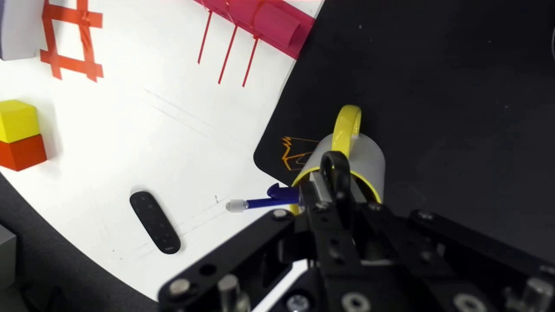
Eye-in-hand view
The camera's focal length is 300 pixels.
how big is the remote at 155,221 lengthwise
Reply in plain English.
Taking its longest dimension, the remote at 155,221 measures about 117 mm.

